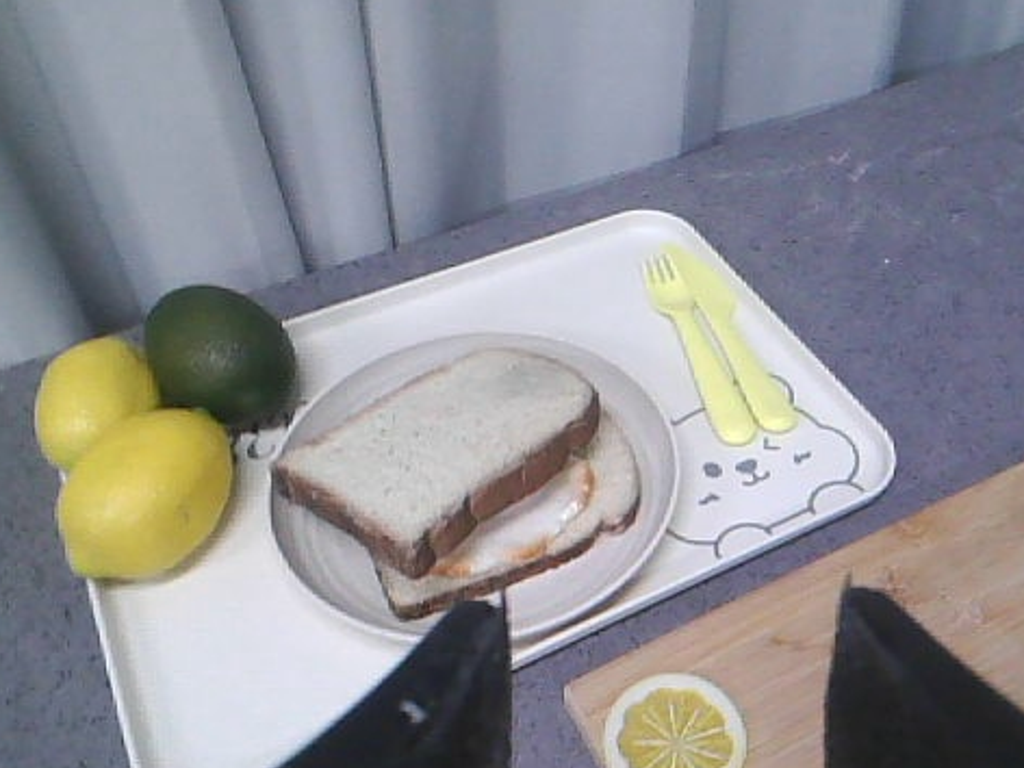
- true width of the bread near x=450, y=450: 5 inches
